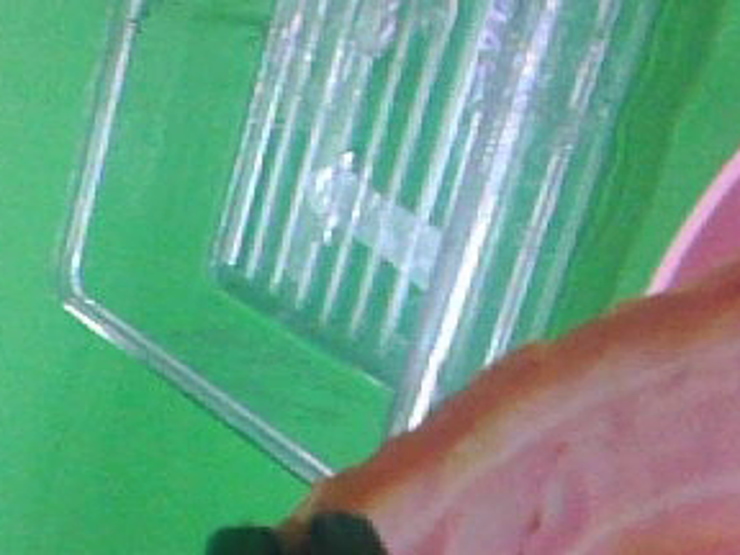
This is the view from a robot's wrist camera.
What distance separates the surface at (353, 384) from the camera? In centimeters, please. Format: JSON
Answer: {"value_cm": 33.8}
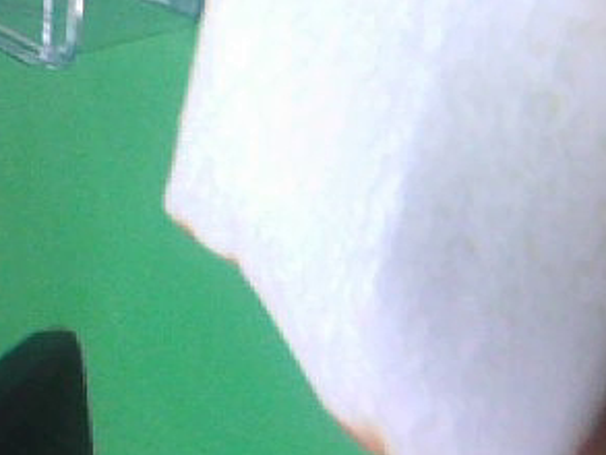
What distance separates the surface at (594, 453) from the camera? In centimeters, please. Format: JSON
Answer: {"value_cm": 12.1}
